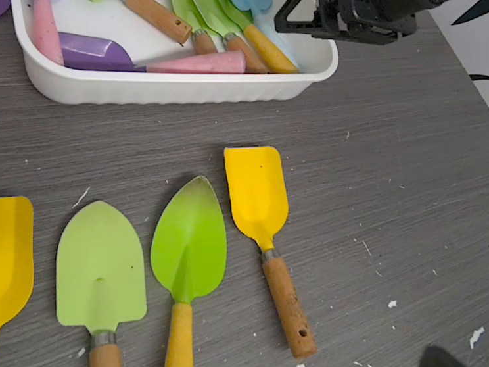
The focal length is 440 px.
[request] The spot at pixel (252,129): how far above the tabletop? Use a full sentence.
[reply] Relative to the tabletop, the height of the spot at pixel (252,129) is 0.0 cm.
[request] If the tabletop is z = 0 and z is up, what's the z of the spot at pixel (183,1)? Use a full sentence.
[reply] The spot at pixel (183,1) is 1.8 cm above the tabletop.
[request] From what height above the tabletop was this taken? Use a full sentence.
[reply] The lens's height over the tabletop is 37.1 cm.
